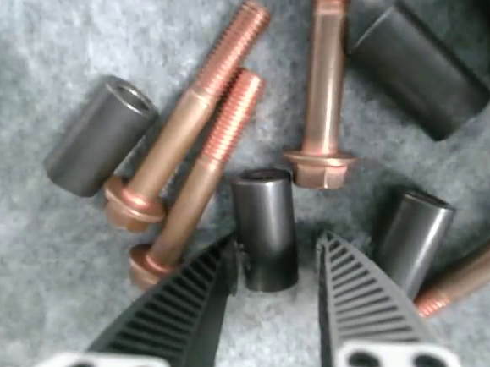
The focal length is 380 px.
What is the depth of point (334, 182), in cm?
11.3
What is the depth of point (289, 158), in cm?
11.6
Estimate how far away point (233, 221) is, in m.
0.134
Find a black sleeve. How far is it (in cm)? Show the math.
Location: (265, 227)
Opposite edges: (259, 169), (273, 292)
Apparent size = √((273 - 259)² + (292 - 169)²) = 124 px
Actual size ≈ 3.9 cm
Distance = focal length · actual size / apparent size = 380 · 3.9 / 124 = 12.0 cm
